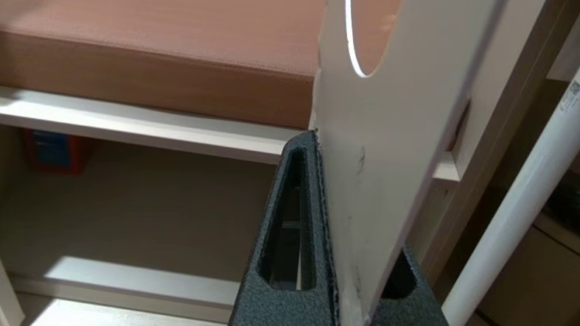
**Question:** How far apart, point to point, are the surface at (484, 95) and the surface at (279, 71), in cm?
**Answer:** 24.6 cm

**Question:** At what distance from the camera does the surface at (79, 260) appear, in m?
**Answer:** 0.862 m

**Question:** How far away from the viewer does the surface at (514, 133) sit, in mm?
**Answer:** 561 mm

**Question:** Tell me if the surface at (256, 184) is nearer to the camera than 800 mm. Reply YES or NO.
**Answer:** NO

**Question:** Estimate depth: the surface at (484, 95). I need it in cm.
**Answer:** 57.1 cm

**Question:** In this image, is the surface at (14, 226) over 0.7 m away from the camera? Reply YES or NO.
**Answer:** YES

